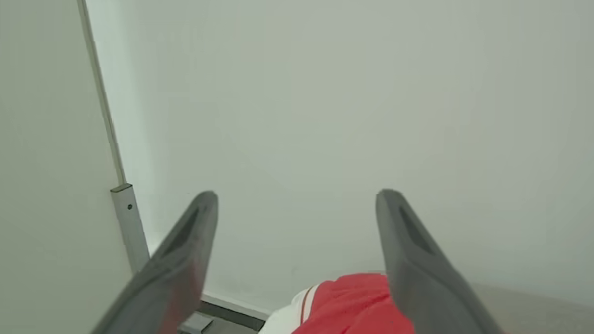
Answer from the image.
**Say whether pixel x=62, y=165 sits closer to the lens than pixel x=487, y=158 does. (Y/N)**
N

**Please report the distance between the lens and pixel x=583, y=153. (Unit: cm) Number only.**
51.2

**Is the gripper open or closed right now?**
Open, fingers apart

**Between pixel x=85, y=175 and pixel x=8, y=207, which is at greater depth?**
pixel x=85, y=175

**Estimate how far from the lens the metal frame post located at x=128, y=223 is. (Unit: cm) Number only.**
83.0

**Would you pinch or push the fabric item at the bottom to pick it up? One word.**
Pinch

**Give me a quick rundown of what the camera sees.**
Mostly a plain pale wall or panel, with another flat panel and a grey metal-looking post on the left. A red and white fabric item shows at the bottom, partly behind the right finger. Two dark, blurry gripper fingers frame the view.

